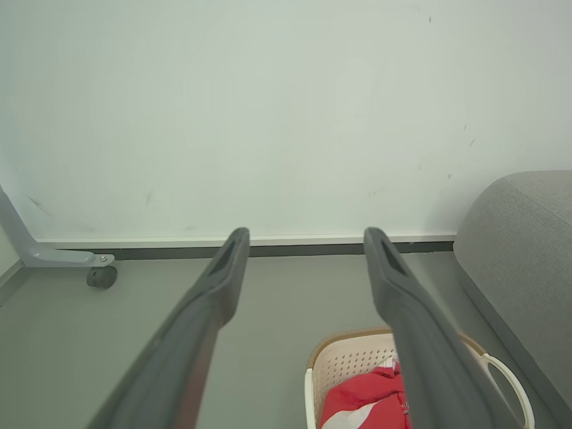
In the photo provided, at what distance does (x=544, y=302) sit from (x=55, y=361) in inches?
35.65

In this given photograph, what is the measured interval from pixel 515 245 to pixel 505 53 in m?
0.41

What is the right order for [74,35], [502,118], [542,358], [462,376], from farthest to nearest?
[502,118] → [74,35] → [542,358] → [462,376]

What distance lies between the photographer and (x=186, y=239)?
781 millimetres

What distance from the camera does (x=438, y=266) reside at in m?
0.79

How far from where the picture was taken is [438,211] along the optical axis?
78.0 centimetres

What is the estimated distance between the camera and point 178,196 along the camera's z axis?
0.72 m

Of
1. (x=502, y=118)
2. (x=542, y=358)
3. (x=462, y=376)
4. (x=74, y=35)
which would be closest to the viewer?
(x=462, y=376)

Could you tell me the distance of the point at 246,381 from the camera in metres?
0.53

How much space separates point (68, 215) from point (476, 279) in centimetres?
98.2

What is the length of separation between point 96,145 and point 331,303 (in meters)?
0.64

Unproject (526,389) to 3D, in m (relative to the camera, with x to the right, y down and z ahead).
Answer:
(0.459, 0.336, 0.486)

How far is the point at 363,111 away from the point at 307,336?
0.51 metres

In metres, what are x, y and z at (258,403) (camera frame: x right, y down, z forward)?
(-0.049, 0.337, 0.495)

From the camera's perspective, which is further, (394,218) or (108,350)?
(394,218)

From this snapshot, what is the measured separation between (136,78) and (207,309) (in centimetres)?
65.2

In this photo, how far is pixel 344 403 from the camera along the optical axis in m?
0.45

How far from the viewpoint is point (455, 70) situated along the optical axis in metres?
0.60

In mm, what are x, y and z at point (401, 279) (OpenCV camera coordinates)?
(35, 20, 84)

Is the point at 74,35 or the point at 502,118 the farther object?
the point at 502,118

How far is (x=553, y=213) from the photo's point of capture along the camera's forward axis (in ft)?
1.51

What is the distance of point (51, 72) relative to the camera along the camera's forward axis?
0.58 m

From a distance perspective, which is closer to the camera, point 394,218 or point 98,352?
point 98,352
